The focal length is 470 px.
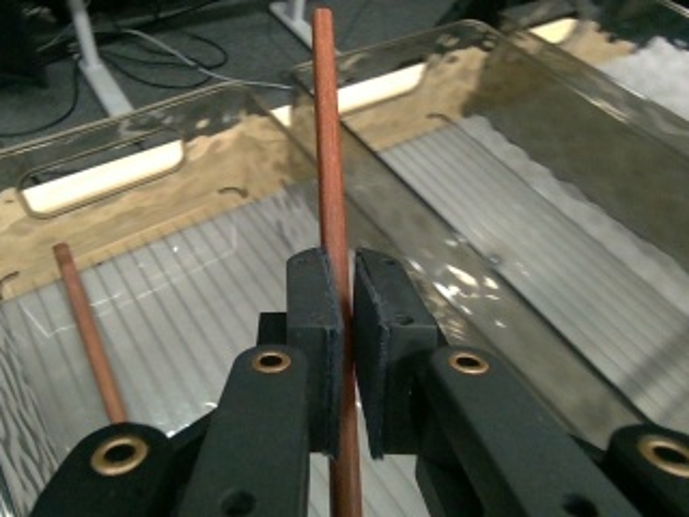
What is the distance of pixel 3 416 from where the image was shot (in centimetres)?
14.2

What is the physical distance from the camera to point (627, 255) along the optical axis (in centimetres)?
31.3

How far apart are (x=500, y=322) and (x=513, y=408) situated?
0.464ft

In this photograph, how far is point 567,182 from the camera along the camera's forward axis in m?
0.329

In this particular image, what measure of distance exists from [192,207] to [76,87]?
4.418 feet

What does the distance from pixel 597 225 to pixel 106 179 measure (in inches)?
11.92

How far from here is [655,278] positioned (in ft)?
1.000

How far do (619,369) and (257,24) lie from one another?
1733 millimetres

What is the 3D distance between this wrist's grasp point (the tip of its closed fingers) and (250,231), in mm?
173

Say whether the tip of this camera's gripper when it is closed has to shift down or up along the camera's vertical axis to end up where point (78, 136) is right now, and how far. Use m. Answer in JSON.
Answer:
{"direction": "up", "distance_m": 0.063}

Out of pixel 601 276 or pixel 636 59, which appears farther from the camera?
pixel 636 59

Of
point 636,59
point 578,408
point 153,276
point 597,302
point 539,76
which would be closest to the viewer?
point 578,408

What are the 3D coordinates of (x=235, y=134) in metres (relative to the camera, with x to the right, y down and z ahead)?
(-0.062, -0.070, 0.259)

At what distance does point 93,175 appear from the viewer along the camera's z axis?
22.5 cm

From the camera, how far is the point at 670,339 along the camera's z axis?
283mm

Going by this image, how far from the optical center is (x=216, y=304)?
0.796 feet

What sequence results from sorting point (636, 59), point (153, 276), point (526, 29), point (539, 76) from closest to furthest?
1. point (153, 276)
2. point (539, 76)
3. point (526, 29)
4. point (636, 59)

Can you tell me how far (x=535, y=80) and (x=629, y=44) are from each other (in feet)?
0.566

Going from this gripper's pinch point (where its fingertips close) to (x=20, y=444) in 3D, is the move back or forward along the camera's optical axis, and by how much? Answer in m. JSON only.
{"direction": "forward", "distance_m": 0.033}

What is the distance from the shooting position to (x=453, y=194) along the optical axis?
1.061 ft

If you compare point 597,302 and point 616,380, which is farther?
point 597,302

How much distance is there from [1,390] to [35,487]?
0.037 m

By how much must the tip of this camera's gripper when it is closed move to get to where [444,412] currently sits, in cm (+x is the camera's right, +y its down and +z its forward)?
(1.6, 1.4, -4.6)

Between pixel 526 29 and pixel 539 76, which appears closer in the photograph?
pixel 539 76

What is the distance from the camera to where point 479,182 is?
13.24 inches

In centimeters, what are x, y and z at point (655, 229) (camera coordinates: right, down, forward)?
(18.4, -1.7, 29.6)

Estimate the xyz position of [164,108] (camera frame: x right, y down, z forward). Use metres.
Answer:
(-0.089, -0.074, 0.222)
